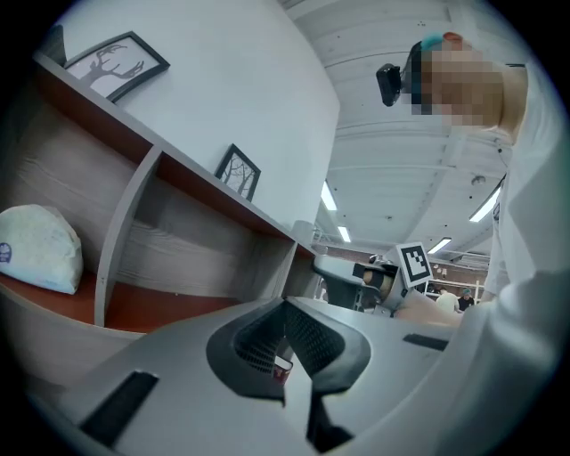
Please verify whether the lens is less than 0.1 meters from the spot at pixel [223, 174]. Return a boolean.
false
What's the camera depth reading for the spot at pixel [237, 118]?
The estimated depth of the spot at pixel [237, 118] from the camera is 0.293 meters.
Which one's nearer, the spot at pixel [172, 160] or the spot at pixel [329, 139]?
Of the spot at pixel [172, 160] and the spot at pixel [329, 139], the lower depth value goes to the spot at pixel [172, 160].
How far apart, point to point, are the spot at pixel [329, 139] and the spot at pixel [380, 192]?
The actual distance between the spot at pixel [329, 139] and the spot at pixel [380, 192] is close to 2.057 meters.
